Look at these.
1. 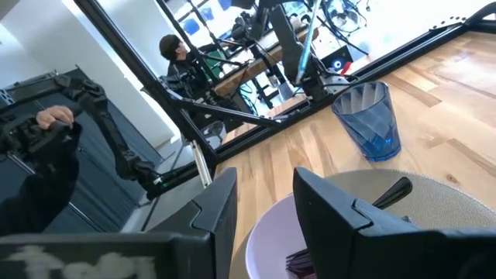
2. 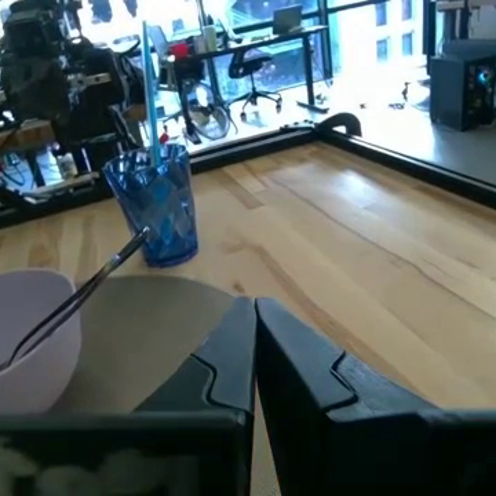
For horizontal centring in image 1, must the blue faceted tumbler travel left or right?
left
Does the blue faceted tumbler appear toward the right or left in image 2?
left
